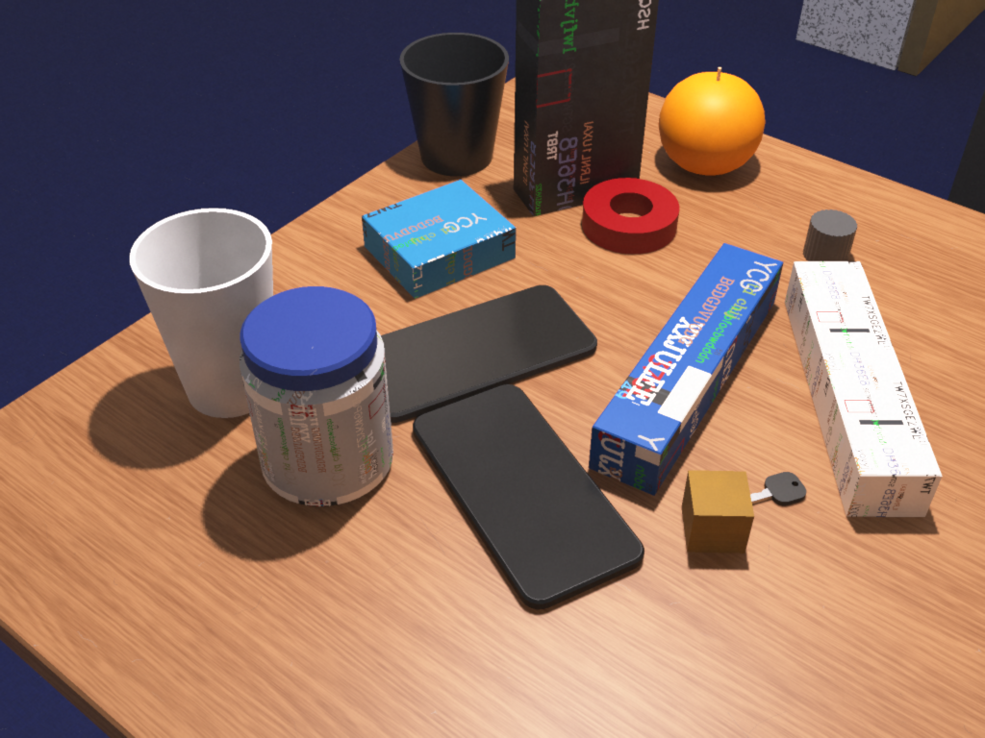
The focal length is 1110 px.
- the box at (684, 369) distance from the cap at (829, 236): 19.0cm
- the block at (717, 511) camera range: 59.5cm
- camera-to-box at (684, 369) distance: 66.9cm
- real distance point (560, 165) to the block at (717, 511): 32.9cm
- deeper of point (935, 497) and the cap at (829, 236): The cap at (829, 236)
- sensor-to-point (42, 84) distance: 265.7cm
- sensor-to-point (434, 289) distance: 77.9cm
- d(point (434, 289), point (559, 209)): 13.4cm
